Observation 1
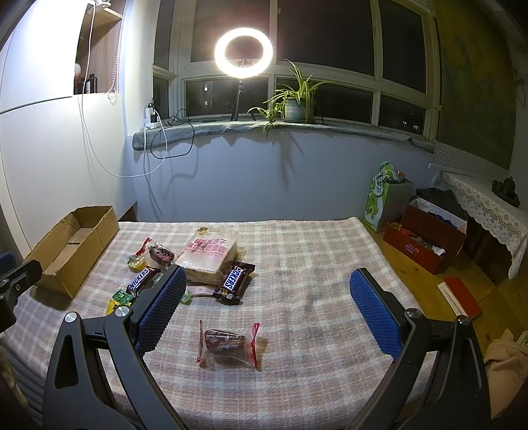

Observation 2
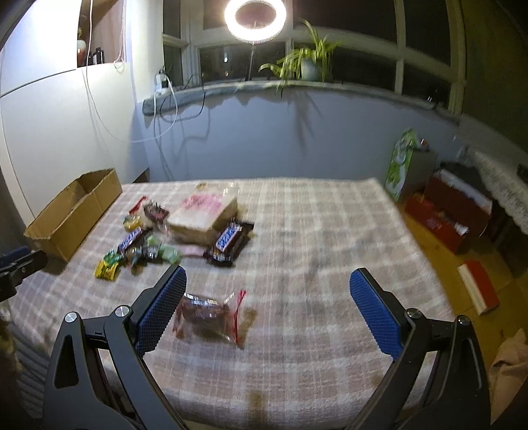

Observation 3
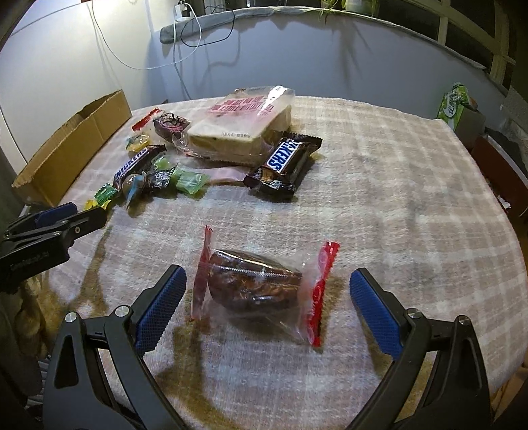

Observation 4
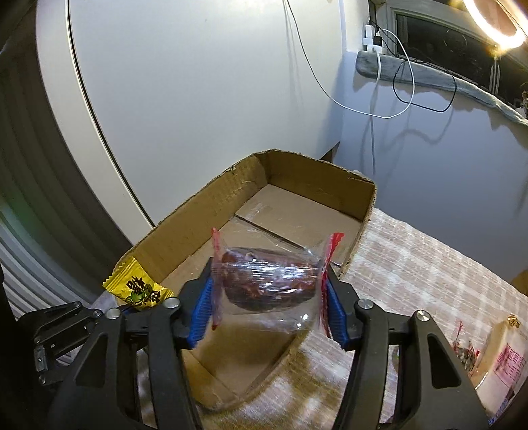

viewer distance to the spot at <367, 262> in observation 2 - 0.251 meters
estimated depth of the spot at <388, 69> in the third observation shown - 0.486 meters
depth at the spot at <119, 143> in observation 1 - 0.684 meters
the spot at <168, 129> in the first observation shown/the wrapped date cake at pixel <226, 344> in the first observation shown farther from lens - the spot at <168, 129> in the first observation shown
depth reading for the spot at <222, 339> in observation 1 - 0.199 meters
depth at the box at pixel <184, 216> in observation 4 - 0.222 meters
